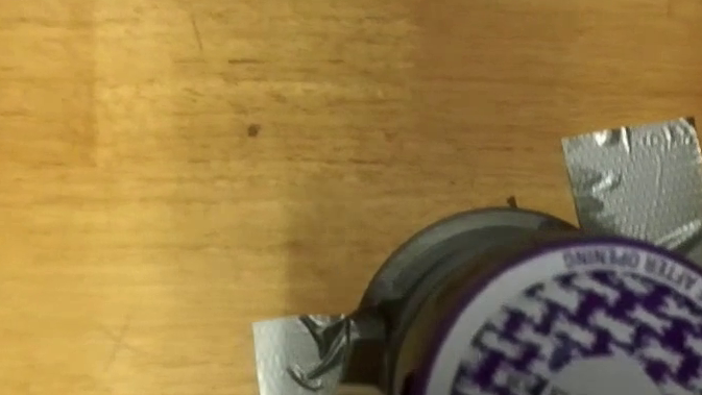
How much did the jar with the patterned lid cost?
The photo can't show what the jar cost.
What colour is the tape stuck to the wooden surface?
The tape is silver.
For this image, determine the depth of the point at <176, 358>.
~265 millimeters
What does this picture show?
A container with a patterned lid sits over a dark round base on a wooden surface, with pieces of shiny tape beside it.
